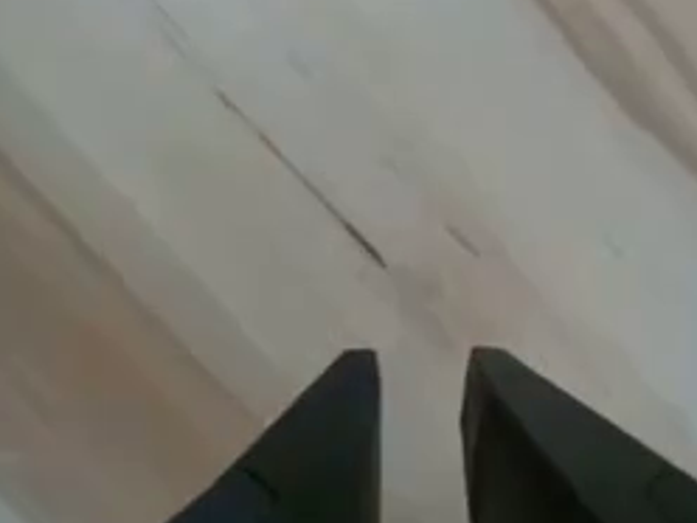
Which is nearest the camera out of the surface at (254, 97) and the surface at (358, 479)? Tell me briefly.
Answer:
The surface at (358, 479) is in front.
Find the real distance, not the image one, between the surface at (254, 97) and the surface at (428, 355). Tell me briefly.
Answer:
Looks like 0.048 meters.
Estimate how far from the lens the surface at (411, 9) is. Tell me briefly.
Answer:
It's 0.139 meters away.
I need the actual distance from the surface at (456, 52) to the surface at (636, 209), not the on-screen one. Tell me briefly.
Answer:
The distance is about 0.039 meters.
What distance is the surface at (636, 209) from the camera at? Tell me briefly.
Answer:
About 0.148 meters from the camera.
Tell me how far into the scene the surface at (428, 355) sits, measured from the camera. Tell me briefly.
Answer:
Roughly 0.144 meters.
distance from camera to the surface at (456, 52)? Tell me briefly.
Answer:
The surface at (456, 52) sits about 0.141 meters away.
